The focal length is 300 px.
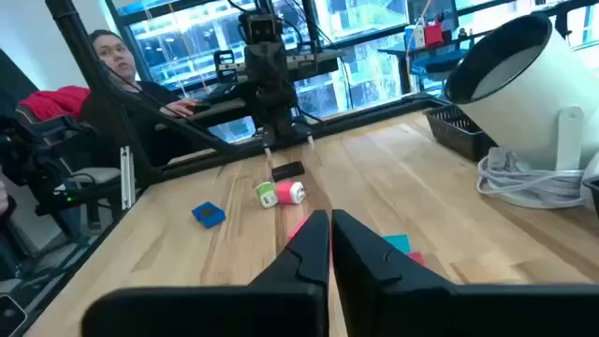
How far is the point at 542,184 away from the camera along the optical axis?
1.014 feet

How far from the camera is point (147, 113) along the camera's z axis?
2.220 ft

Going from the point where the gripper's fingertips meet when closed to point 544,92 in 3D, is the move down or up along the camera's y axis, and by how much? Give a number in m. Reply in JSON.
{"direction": "up", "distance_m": 0.087}

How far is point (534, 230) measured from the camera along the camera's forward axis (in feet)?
1.006

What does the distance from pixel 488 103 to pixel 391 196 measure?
18.3 centimetres

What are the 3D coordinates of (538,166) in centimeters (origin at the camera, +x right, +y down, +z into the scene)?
(25.6, -0.2, 33.0)

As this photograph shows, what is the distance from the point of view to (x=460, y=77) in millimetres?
357

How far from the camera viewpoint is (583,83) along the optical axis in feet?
0.911

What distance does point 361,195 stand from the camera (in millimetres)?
456

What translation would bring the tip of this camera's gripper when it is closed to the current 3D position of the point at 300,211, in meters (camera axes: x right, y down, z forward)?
(-0.017, 0.046, 0.349)

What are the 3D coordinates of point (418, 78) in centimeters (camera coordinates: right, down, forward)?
(112.7, -89.8, 300.3)

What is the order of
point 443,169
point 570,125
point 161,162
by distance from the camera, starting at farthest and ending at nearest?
point 161,162 → point 443,169 → point 570,125

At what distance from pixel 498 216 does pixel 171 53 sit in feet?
12.118

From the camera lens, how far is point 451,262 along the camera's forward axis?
298mm

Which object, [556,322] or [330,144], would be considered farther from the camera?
[330,144]

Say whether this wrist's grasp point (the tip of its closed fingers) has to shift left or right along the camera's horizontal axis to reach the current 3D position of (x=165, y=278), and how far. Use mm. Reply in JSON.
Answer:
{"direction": "left", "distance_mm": 192}

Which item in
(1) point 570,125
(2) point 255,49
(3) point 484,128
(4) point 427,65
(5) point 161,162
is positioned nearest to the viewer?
(1) point 570,125

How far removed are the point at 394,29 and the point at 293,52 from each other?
10.971 feet

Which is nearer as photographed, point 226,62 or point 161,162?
point 226,62

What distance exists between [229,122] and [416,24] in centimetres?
174.4

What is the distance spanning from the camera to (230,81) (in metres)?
0.569

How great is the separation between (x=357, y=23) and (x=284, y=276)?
3829 mm

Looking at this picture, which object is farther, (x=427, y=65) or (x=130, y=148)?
(x=427, y=65)

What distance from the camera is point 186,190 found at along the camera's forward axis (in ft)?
2.123

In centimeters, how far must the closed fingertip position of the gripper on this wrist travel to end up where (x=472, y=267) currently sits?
24.2

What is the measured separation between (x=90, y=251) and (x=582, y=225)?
67.5 centimetres

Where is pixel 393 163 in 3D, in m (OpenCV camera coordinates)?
(0.152, -0.009, 0.523)
